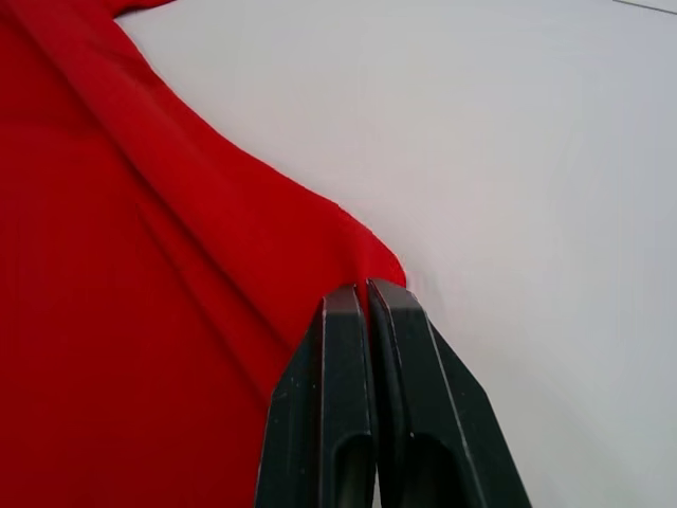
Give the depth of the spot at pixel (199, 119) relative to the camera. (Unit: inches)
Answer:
6.8
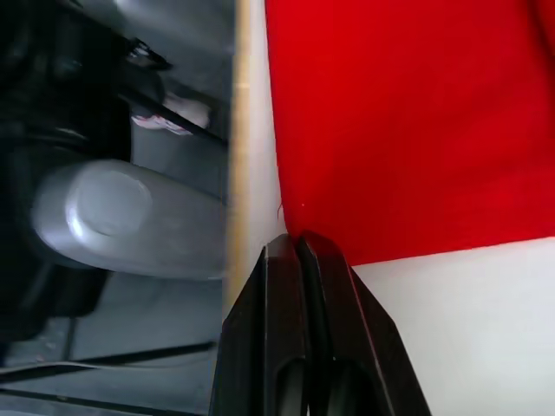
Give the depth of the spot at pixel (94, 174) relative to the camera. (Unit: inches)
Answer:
10.4
